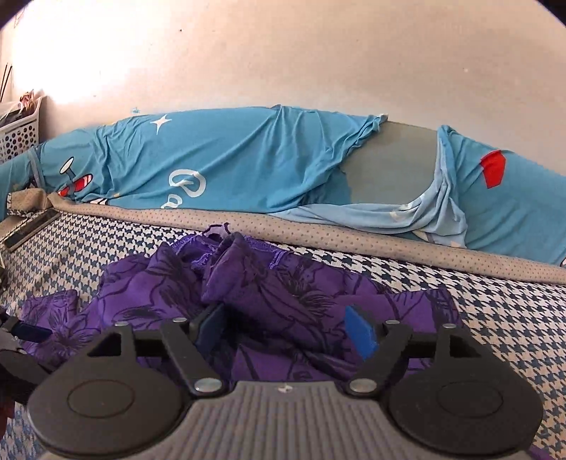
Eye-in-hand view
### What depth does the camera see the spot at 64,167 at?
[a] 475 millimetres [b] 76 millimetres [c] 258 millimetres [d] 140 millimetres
[a]

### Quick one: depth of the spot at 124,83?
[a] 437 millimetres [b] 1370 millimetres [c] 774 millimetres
[a]

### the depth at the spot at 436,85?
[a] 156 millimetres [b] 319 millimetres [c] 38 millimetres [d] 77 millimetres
[b]

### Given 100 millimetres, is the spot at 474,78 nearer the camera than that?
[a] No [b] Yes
[a]

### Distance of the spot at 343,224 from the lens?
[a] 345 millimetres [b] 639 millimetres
[a]

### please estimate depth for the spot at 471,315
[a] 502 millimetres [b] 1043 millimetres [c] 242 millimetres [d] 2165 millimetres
[c]

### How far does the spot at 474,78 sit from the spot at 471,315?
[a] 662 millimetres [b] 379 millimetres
[b]

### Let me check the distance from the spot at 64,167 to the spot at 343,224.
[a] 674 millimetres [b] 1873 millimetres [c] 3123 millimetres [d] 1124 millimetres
[a]

